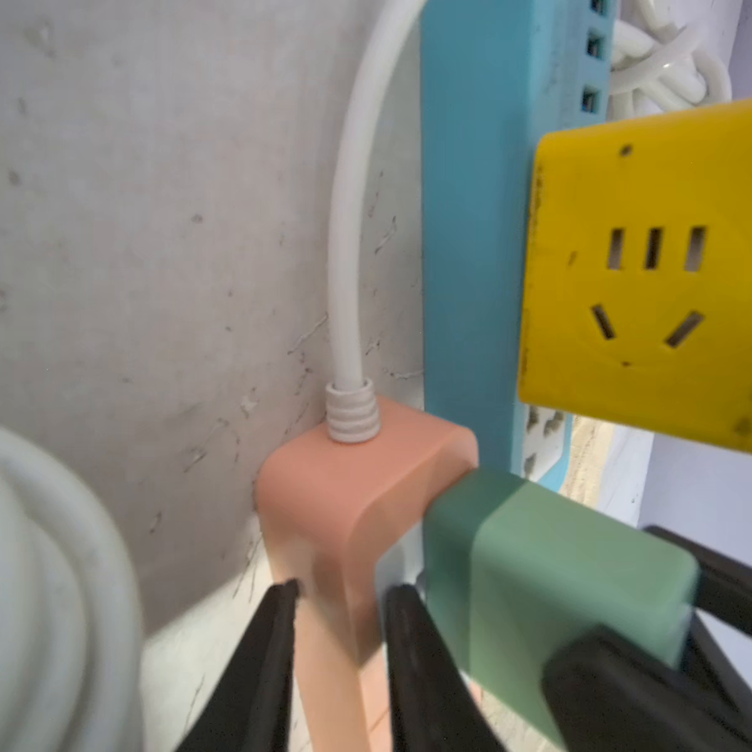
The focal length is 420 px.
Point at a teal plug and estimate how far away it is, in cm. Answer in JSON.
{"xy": [537, 570], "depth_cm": 7.8}
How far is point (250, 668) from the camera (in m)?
0.07
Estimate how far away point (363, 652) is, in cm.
9.0
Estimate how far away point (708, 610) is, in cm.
8.1
